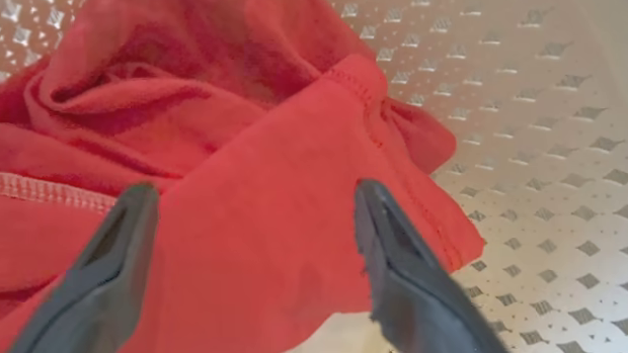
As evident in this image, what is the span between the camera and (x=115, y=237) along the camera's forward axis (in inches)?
3.41

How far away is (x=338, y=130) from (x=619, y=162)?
10.1 cm

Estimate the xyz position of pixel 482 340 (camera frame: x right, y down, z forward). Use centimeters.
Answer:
(2.3, 2.3, 7.3)

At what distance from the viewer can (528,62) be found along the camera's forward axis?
0.597ft

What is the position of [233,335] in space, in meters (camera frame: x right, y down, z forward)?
(-0.024, 0.047, 0.153)

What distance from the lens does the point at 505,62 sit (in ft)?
0.61

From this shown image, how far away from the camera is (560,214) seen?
204mm

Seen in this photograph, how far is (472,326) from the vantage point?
7.5 cm

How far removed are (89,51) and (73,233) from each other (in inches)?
2.21

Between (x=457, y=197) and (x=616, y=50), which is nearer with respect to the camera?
(x=616, y=50)

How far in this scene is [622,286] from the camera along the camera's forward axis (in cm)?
18.8

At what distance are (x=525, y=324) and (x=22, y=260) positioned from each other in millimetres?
184

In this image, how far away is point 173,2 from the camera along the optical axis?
0.16 meters

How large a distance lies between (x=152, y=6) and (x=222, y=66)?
1.23 inches

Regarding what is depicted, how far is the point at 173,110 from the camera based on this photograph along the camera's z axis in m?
0.16

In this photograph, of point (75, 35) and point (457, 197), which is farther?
point (457, 197)

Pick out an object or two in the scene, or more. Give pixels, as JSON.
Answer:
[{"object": "clothing", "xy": [197, 190]}]

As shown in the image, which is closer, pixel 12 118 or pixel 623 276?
pixel 12 118
